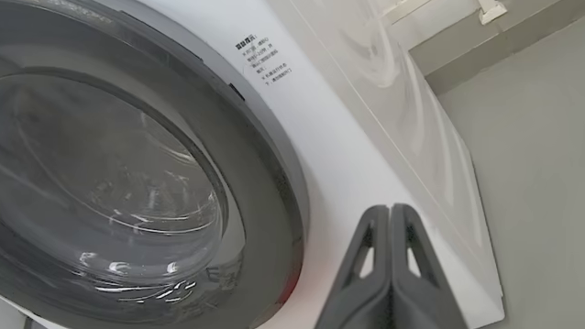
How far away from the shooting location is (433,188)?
53.1 centimetres

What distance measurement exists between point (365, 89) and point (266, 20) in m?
0.146

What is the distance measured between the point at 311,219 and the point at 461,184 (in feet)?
0.946

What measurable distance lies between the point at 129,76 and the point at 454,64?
0.895 metres

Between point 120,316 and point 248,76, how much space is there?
38.8 cm

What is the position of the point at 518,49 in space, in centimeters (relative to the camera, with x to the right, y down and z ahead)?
(57.8, -29.6, 107.5)

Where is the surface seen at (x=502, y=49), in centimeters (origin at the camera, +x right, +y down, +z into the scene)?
(52.8, -29.5, 106.9)

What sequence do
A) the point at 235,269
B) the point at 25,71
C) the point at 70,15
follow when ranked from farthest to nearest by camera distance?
the point at 235,269 > the point at 25,71 > the point at 70,15

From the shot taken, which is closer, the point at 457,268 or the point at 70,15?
the point at 70,15

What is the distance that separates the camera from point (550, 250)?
1.973ft

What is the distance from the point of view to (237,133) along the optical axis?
0.414 m

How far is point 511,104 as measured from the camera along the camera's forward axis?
93.0 centimetres

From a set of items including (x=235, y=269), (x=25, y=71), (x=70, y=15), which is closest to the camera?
(x=70, y=15)

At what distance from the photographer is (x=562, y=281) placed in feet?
1.814

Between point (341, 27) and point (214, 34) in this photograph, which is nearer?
point (214, 34)

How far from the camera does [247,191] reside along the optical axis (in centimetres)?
46.0

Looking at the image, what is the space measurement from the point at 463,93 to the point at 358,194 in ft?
2.447

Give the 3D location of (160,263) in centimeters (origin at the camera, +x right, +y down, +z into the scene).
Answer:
(-17.1, 12.9, 62.9)

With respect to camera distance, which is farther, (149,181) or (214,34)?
(149,181)

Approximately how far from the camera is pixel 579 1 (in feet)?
3.384

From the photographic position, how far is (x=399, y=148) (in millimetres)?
492

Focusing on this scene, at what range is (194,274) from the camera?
584 millimetres

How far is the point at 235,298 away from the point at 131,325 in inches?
6.53
